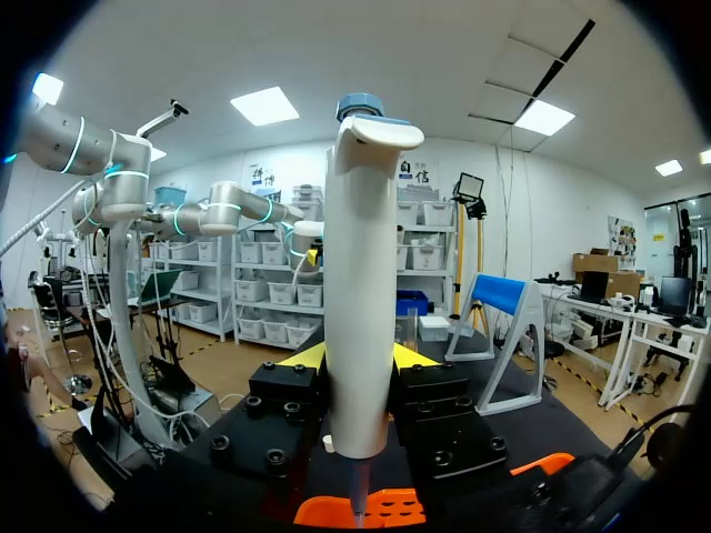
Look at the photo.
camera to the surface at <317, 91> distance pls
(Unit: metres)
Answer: 1.81 meters.
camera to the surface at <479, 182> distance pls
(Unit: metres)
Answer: 1.88 meters.
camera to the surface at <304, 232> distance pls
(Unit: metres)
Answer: 0.69 meters.
